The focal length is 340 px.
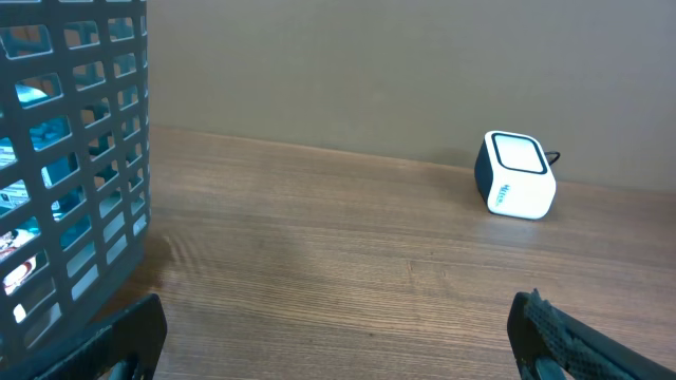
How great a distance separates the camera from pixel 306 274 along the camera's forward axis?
0.347 meters

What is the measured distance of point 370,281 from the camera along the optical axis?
0.351 metres

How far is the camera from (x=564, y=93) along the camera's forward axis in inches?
22.24

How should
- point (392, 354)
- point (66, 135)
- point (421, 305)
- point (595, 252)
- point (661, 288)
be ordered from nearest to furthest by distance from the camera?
point (66, 135), point (392, 354), point (421, 305), point (661, 288), point (595, 252)

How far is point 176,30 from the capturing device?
0.558 m

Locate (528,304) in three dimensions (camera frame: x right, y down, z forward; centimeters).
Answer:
(4.8, 2.9, 8.7)

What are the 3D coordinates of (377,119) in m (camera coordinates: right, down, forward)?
(0.069, -0.126, 0.610)

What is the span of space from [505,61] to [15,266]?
62.4cm

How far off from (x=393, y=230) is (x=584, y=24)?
436mm

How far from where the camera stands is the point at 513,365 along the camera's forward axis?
28.5cm

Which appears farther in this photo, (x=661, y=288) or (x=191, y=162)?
(x=191, y=162)

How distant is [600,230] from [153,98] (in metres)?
0.761

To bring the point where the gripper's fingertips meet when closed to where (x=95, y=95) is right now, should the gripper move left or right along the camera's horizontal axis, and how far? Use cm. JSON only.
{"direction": "left", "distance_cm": 15.1}

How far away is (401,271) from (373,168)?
0.808 ft

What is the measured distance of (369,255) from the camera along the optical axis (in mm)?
383

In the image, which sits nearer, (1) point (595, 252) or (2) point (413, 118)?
(1) point (595, 252)

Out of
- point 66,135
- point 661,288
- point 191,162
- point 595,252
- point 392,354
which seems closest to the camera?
point 66,135

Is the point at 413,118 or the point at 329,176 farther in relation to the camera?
the point at 413,118

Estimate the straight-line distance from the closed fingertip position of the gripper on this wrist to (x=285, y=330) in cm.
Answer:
21.5

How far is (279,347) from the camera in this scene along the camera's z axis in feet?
0.898

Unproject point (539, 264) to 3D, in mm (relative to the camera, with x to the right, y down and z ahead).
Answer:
(240, 88, 407)

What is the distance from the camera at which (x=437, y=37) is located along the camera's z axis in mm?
537

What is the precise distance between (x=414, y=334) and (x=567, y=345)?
0.814 feet

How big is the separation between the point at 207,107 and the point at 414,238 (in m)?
0.439

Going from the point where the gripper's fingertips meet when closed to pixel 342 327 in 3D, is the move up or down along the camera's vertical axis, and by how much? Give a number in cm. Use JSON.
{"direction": "down", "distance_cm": 8.5}

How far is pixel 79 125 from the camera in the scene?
204mm

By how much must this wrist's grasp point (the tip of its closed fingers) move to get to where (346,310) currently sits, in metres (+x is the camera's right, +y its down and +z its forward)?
(0.009, 0.076, 0.218)
